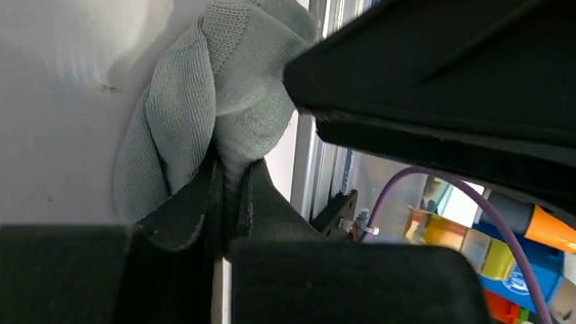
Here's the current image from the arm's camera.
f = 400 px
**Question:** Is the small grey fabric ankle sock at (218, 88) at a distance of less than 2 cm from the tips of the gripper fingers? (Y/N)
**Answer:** N.

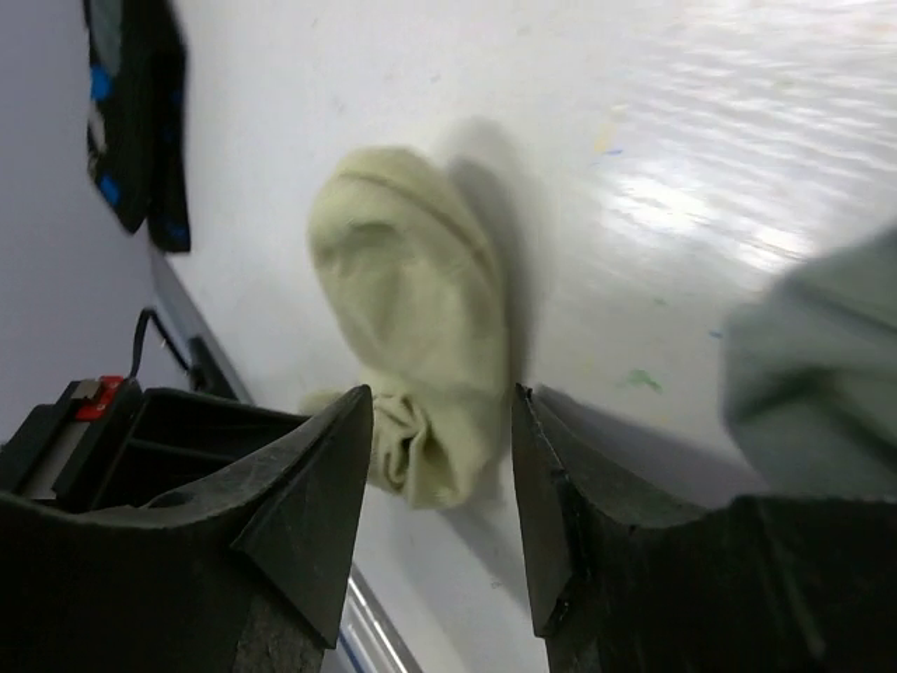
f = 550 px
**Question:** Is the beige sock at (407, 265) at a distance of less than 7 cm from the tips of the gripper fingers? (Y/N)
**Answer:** Y.

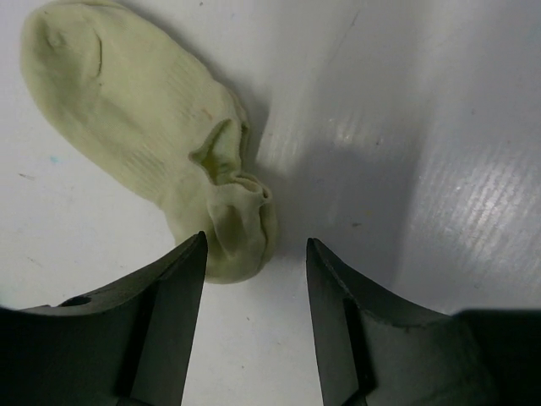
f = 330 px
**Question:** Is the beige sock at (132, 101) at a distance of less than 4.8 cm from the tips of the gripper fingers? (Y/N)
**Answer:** N.

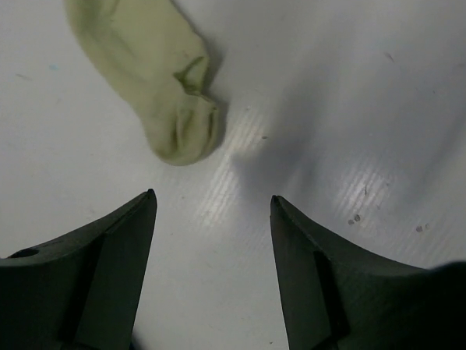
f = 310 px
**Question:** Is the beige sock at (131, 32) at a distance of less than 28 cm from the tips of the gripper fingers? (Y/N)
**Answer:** Y.

